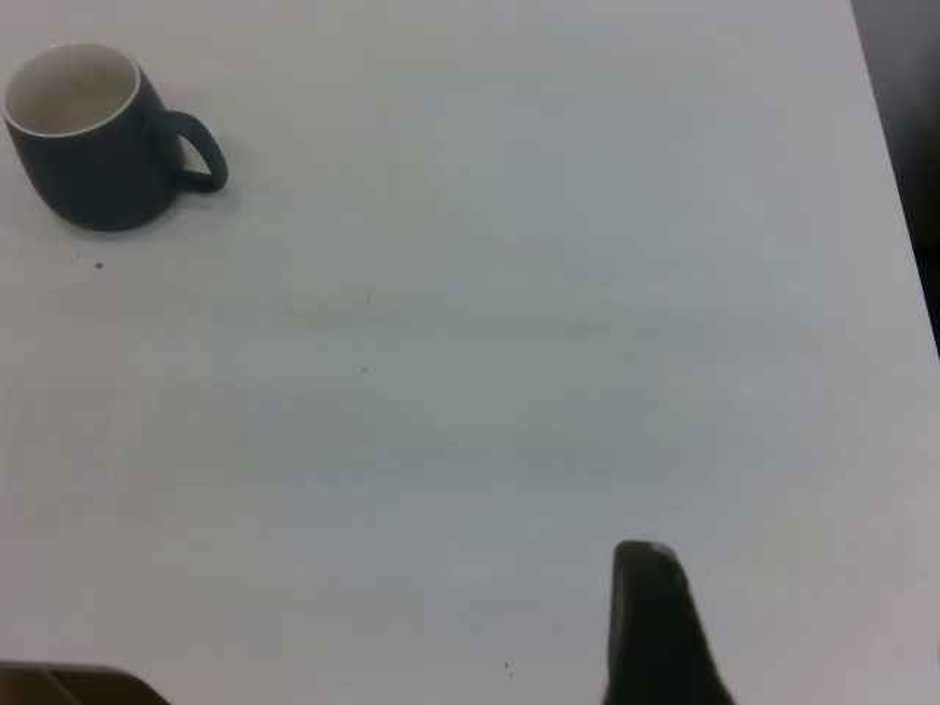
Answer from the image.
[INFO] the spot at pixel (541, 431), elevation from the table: 0.00 metres.
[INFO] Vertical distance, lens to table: 0.46 metres.
